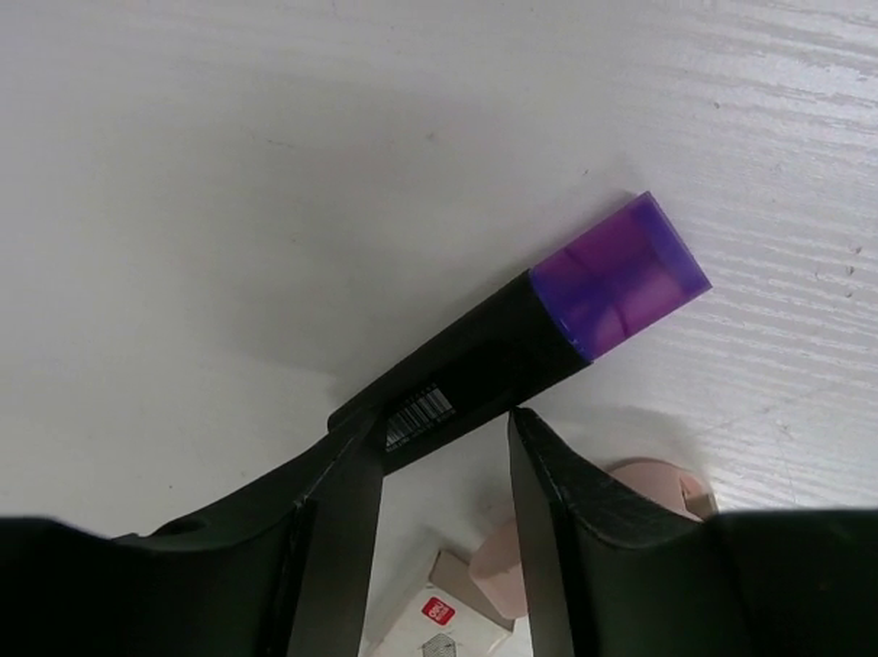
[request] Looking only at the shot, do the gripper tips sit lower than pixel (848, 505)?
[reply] No.
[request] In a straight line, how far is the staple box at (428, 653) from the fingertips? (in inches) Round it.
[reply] That's about 3 inches.
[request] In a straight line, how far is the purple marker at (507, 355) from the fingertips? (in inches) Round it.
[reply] That's about 1 inch.
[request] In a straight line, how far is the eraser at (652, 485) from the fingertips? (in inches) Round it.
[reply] That's about 2 inches.
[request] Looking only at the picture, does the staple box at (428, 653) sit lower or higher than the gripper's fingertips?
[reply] The staple box at (428, 653) is lower in the picture.
